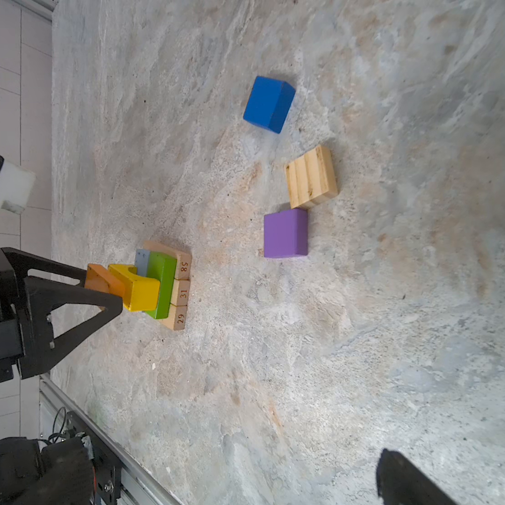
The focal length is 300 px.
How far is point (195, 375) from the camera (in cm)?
31.5
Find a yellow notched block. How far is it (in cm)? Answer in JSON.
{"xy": [140, 296], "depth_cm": 29.3}
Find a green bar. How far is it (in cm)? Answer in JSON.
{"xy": [161, 262], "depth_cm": 30.5}
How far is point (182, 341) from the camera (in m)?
0.331
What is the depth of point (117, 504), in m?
0.437
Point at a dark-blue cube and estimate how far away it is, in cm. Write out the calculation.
Location: (270, 99)
Edge pixels: (249, 95), (288, 110)
Size in pixels = sqrt((288 - 249)**2 + (110 - 95)**2) = 42 px
Physical size ~ 3.3 cm
Distance from the camera = focal length * physical size / size in pixels = 300 * 3.3 / 42 = 23.6 cm
